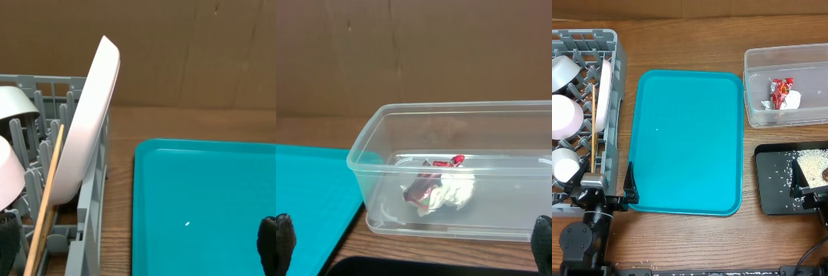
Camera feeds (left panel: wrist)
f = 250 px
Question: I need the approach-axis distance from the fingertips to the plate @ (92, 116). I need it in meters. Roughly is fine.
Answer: 0.10m

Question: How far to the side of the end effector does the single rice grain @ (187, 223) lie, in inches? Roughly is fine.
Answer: Right: 2in

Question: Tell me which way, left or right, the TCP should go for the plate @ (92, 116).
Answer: Left

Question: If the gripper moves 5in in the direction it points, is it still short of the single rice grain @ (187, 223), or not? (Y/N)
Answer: Y

